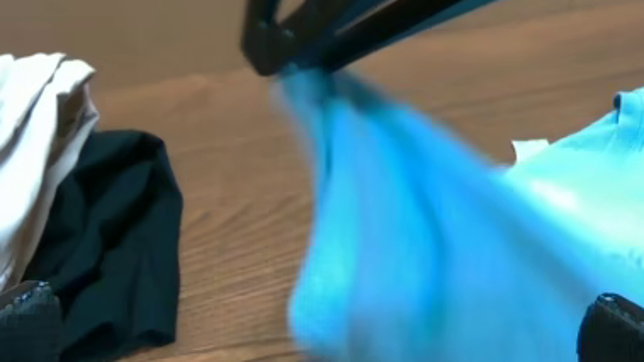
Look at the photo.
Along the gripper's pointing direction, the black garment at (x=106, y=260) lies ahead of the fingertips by 19.0cm.
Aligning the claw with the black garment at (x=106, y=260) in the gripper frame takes 13.1cm left and 15.2cm down.
